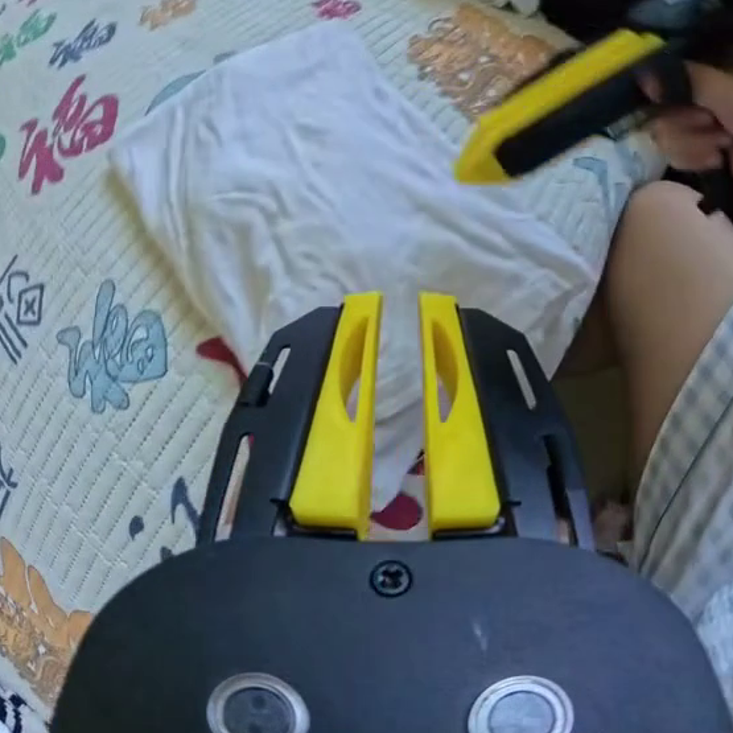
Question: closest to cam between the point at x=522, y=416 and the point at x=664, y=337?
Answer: I'd say the point at x=522, y=416.

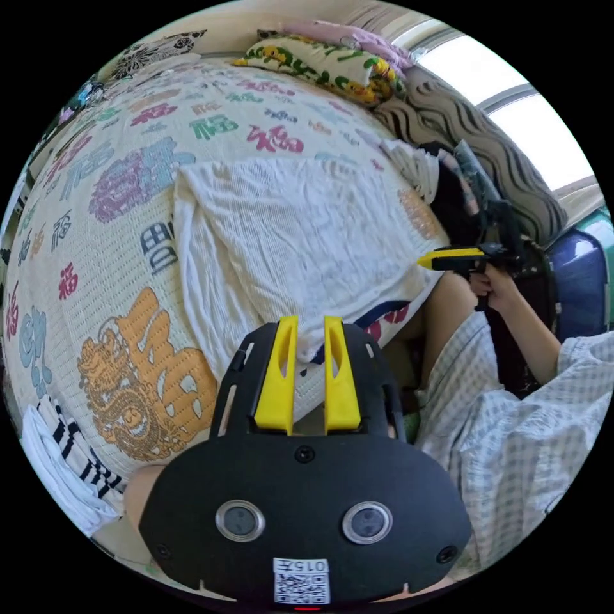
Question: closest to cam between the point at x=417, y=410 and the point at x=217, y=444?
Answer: I'd say the point at x=217, y=444.

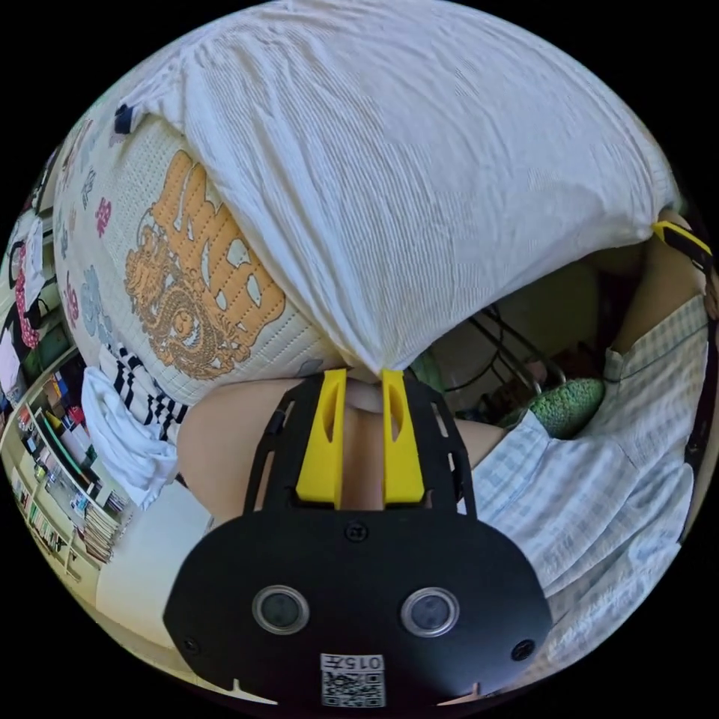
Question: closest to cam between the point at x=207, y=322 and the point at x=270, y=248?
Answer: I'd say the point at x=270, y=248.

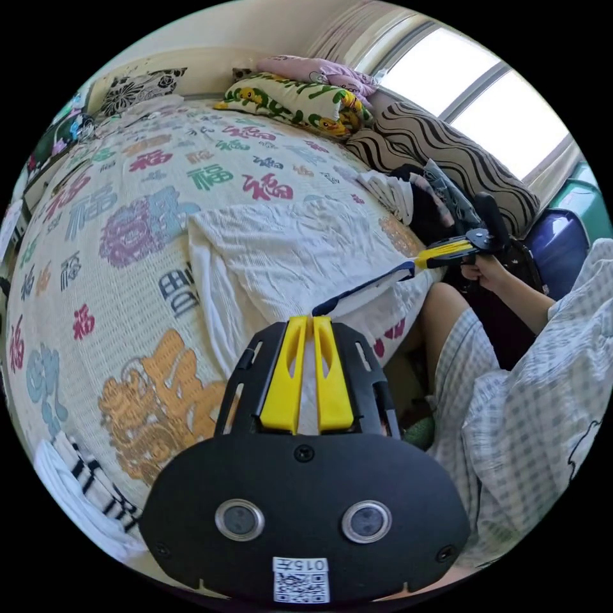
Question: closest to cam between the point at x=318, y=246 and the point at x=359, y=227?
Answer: I'd say the point at x=318, y=246.

